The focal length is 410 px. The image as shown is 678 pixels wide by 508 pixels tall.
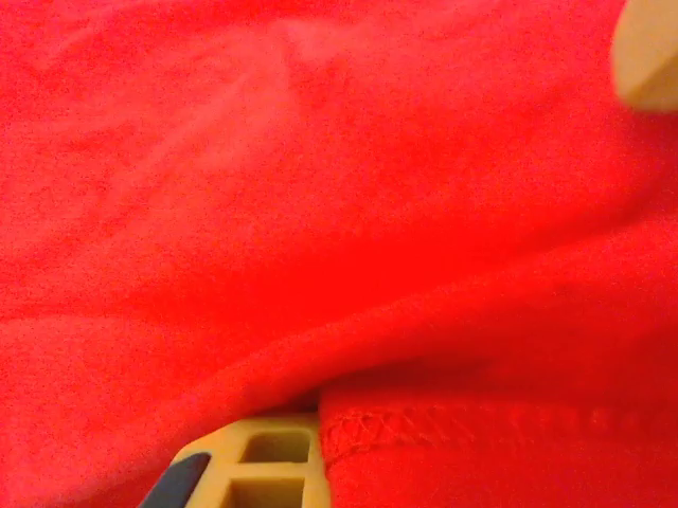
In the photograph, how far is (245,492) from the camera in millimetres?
60

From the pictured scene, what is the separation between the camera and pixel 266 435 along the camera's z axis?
0.072 meters

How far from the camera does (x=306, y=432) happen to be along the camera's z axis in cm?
7.2

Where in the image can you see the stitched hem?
[445,423]
